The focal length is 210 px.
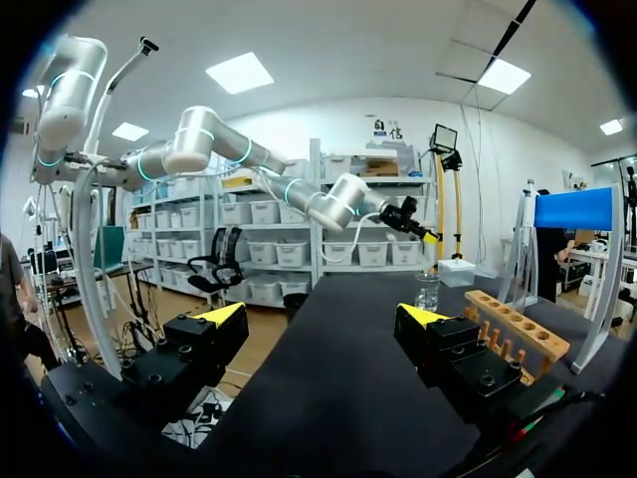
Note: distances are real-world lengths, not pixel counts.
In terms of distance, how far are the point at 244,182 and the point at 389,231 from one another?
1.685 m

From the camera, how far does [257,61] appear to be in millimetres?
1510

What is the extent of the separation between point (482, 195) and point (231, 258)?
3015mm

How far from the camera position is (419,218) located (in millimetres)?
1849

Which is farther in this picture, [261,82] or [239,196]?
[239,196]

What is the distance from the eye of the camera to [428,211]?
6.697 feet

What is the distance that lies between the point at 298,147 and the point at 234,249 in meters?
1.500

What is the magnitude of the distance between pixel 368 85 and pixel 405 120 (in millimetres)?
652

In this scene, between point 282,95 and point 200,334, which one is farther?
point 282,95

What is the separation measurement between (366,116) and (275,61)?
1322mm

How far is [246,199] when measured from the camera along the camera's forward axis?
2607 millimetres

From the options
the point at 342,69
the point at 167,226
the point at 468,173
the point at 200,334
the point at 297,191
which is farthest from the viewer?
the point at 167,226

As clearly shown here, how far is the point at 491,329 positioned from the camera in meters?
0.282

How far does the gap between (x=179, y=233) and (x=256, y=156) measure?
9.533 ft

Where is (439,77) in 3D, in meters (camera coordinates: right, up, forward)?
(1.352, 1.803, 1.649)

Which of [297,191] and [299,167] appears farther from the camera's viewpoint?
[299,167]

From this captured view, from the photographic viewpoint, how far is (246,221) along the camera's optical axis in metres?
2.178

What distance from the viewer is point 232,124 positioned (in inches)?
105.77

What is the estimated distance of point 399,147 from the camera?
228.9cm

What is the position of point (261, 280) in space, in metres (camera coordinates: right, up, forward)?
(-0.682, -0.527, 2.220)

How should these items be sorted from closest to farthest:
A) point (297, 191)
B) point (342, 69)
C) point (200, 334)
point (200, 334)
point (297, 191)
point (342, 69)

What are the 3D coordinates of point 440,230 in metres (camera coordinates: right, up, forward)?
(1.078, 0.020, 1.715)

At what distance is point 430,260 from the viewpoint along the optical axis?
2019 millimetres
